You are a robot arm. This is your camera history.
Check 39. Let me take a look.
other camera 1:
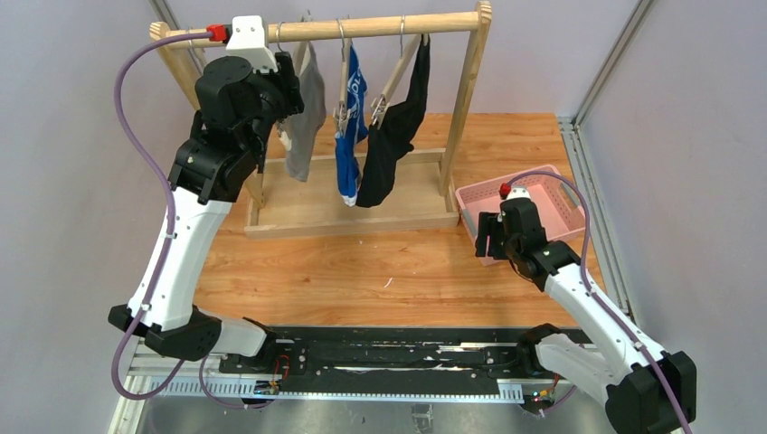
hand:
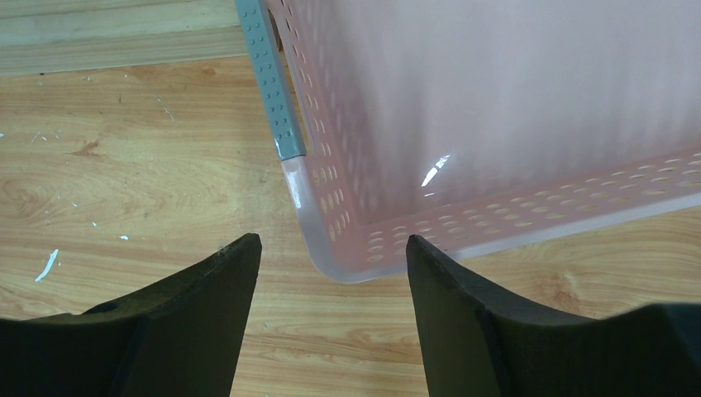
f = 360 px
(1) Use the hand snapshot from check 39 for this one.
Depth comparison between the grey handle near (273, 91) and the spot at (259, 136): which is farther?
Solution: the spot at (259, 136)
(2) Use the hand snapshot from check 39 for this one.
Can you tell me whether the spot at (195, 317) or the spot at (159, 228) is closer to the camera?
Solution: the spot at (195, 317)
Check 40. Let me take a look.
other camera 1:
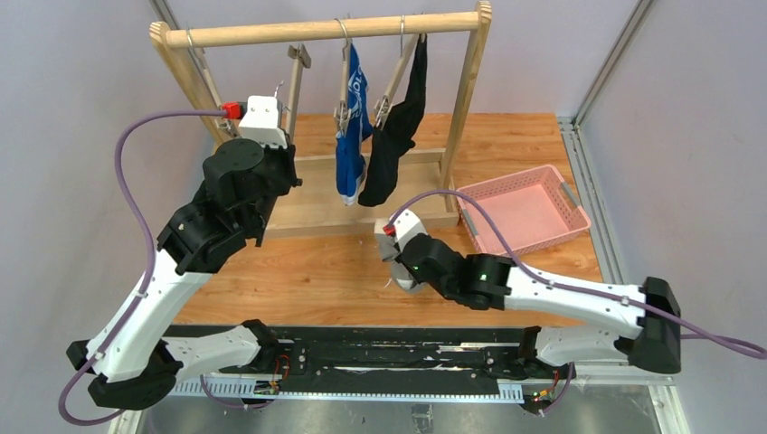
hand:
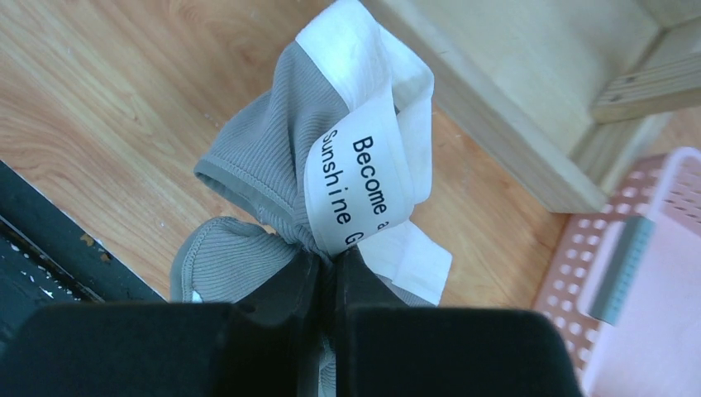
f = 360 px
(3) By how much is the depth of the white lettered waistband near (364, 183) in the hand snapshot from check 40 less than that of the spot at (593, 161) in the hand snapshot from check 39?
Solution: 0.117 m
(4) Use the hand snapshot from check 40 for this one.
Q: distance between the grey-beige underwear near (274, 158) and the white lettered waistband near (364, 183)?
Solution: 0.037 m
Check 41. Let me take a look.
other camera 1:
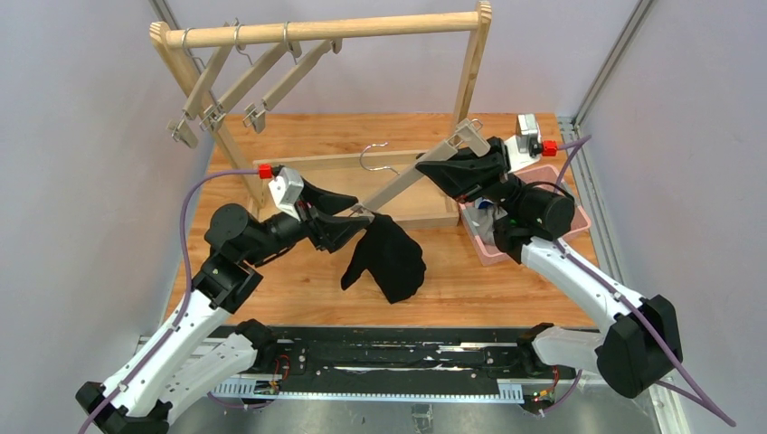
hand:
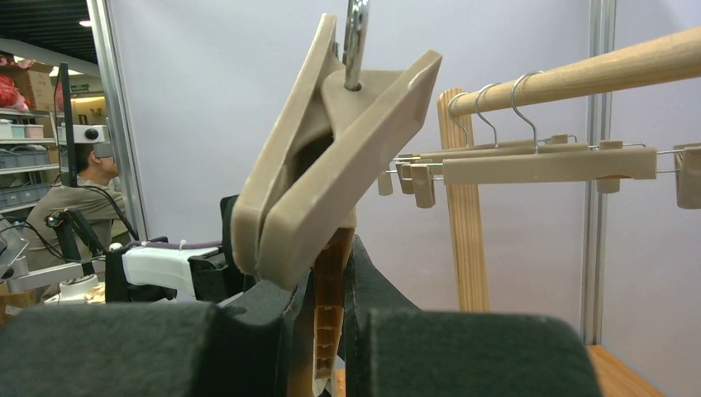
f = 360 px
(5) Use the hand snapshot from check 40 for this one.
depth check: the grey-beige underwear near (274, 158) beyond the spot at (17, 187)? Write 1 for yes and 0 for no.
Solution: 0
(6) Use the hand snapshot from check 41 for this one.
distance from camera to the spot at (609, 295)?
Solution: 0.780 m
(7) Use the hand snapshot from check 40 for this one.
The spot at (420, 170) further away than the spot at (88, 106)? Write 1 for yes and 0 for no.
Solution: 0
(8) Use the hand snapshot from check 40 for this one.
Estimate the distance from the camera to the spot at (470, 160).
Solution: 0.312 m
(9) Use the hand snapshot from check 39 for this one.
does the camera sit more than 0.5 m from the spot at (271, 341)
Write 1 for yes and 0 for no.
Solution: 0
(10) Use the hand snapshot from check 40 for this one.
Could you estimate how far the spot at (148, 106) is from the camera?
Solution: 0.257 m
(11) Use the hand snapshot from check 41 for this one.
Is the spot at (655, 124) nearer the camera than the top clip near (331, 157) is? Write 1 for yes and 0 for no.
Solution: 0
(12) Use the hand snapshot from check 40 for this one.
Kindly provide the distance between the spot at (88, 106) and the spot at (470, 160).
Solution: 0.299 m
